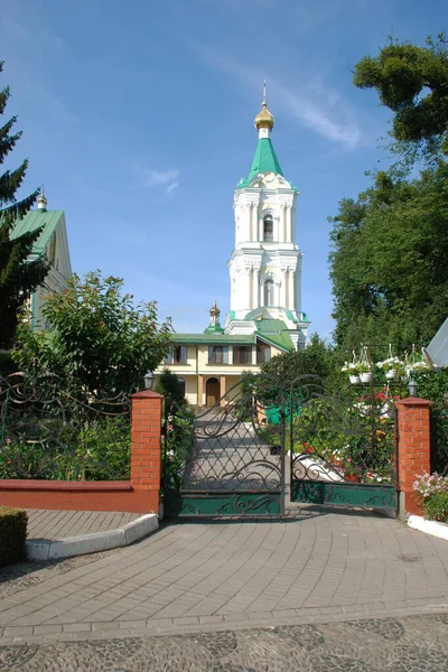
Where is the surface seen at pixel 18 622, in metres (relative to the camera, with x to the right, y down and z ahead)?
(-1.57, 2.19, 4.40)

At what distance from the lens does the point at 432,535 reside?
24.1 ft

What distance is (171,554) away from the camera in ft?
20.9

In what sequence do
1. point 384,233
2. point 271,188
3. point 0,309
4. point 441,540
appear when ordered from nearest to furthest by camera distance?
point 441,540 → point 0,309 → point 384,233 → point 271,188

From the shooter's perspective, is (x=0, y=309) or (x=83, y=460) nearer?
(x=83, y=460)

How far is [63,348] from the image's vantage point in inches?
454

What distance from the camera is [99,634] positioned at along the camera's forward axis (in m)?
4.27

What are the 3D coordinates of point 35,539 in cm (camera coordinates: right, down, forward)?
(-205, 221, 623)

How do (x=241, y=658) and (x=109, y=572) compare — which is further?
(x=109, y=572)

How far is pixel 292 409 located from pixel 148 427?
6.98 ft

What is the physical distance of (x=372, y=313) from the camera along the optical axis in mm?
34031

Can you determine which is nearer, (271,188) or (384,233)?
(384,233)

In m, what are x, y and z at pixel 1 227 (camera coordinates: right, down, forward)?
(-7.08, -3.44, 18.30)

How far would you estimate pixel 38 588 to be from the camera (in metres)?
5.15

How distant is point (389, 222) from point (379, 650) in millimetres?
19348

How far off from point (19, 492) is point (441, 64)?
13854 millimetres

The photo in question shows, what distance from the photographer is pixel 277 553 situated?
21.2 ft

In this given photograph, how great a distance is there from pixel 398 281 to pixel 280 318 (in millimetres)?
41470

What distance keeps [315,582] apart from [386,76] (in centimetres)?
1243

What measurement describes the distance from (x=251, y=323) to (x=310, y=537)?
178ft

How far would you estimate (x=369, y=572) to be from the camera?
5859mm

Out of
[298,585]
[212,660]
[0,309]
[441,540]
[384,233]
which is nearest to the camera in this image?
[212,660]

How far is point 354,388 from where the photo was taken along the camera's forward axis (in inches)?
587
